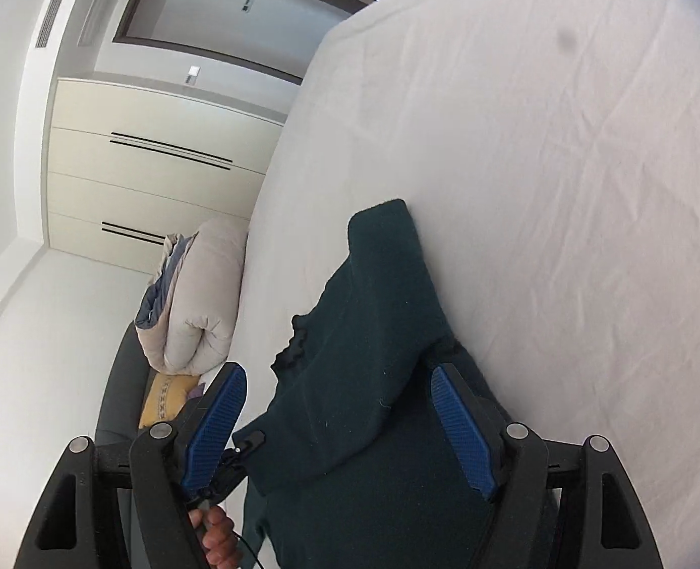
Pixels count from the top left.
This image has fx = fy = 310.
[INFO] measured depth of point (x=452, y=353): 0.6 feet
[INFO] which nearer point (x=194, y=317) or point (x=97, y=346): point (x=194, y=317)
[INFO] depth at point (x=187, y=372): 4.1 feet
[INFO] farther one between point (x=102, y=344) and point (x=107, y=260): point (x=107, y=260)
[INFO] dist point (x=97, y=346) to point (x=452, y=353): 8.3 feet
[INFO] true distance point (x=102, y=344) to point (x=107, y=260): 2.6 feet
